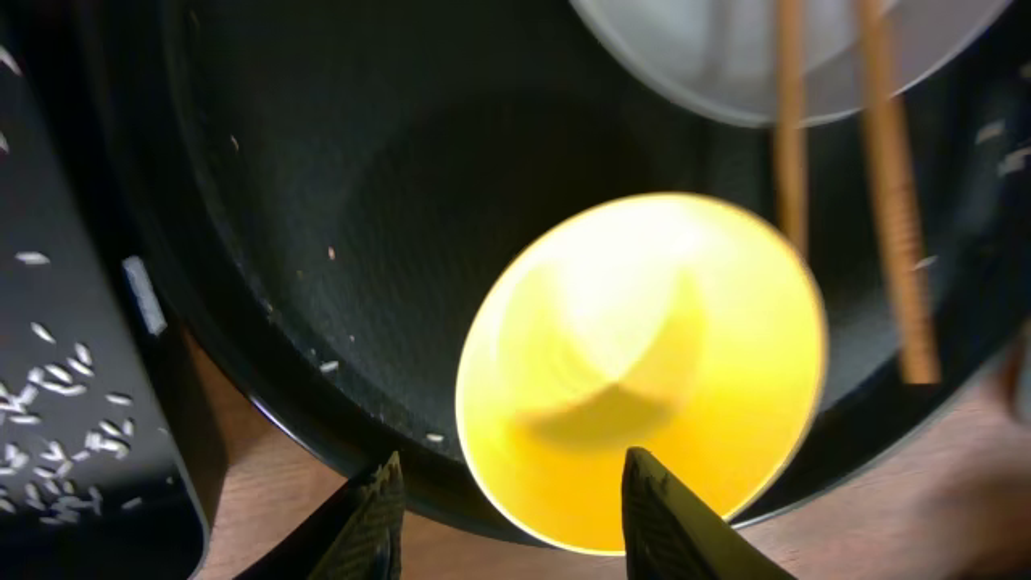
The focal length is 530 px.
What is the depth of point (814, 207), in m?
0.208
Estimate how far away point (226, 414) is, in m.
0.192
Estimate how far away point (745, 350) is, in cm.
18.9
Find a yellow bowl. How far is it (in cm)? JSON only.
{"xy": [646, 340], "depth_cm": 20.9}
